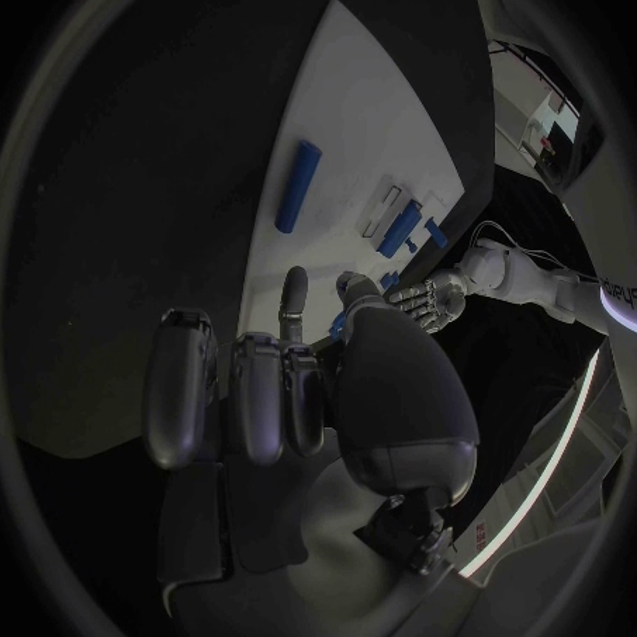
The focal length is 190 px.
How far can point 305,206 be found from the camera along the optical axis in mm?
132

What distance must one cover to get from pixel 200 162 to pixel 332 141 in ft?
0.259

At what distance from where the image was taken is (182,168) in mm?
70

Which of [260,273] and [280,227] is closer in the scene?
[280,227]

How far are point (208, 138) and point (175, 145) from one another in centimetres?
1.7

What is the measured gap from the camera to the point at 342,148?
10.8cm

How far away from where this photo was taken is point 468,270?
0.359 metres

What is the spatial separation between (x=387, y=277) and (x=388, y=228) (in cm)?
14.9

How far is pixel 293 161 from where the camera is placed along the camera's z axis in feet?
0.327

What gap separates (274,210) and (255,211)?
0.013m

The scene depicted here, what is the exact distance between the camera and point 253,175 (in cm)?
9.7

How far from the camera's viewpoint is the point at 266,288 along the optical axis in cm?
18.0

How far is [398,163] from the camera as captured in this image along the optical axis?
14.4 cm

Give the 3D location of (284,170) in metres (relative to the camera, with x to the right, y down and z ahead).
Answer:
(-0.021, -0.072, 0.102)

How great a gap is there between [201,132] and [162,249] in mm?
63

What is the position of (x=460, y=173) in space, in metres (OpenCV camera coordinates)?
(0.223, -0.183, 0.216)

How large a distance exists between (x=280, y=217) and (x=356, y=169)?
0.068 meters

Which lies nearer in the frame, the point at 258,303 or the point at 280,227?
the point at 280,227

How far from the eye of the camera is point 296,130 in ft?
0.280

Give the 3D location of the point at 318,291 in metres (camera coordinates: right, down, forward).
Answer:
(0.000, -0.028, 0.245)

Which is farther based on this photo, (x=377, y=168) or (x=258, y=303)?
(x=258, y=303)
